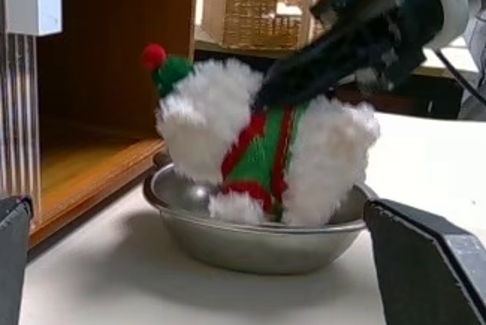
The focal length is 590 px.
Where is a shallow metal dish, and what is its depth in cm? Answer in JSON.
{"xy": [272, 249], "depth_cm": 33.1}
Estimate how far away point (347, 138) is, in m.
0.33
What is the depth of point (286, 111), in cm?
34.5
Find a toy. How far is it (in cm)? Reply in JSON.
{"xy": [286, 163], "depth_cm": 34.5}
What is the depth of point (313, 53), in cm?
34.1
